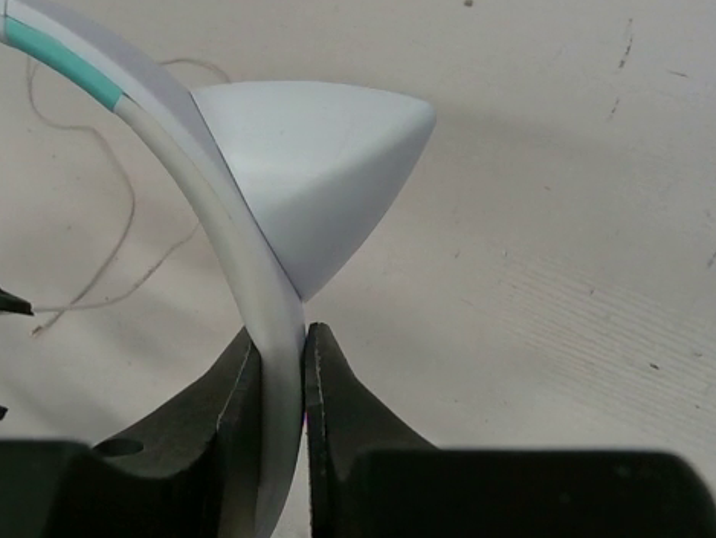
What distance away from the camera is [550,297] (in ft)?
1.198

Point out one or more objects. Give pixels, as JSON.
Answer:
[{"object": "band", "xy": [170, 107]}]

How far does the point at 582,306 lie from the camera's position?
1.174 ft

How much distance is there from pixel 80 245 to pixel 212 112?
44.7 centimetres

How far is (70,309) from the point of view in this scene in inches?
19.46

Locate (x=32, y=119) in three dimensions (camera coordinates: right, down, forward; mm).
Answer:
(-319, -146, 562)

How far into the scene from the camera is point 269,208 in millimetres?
113

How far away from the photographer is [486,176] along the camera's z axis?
0.394 meters

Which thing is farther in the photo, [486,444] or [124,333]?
[124,333]

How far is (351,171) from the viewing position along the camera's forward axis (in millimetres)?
118

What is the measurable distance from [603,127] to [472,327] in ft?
0.480

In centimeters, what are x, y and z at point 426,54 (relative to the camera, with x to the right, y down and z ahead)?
(4.8, -15.2, 42.7)

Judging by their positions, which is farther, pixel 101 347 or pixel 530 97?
pixel 101 347

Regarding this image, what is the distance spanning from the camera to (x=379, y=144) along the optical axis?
12.0cm

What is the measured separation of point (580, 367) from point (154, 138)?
1.004 ft

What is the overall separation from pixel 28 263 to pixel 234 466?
0.527m

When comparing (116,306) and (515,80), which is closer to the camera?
(515,80)

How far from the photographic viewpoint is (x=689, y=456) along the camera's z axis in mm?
325
